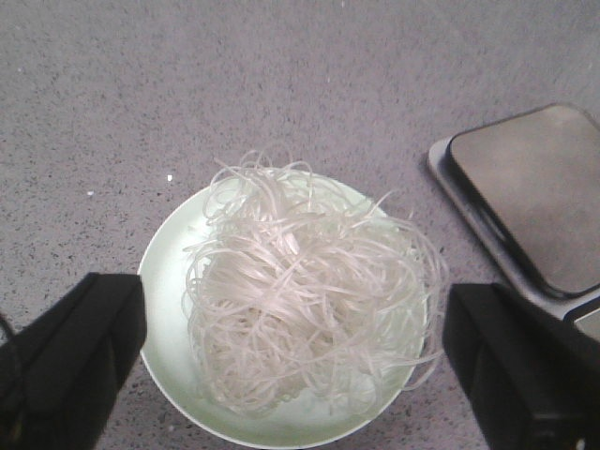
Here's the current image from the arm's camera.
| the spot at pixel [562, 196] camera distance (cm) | 33 |
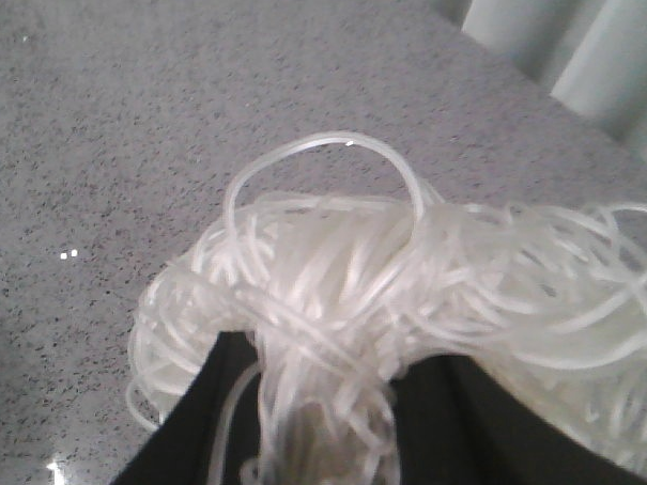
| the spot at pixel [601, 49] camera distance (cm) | 47 |
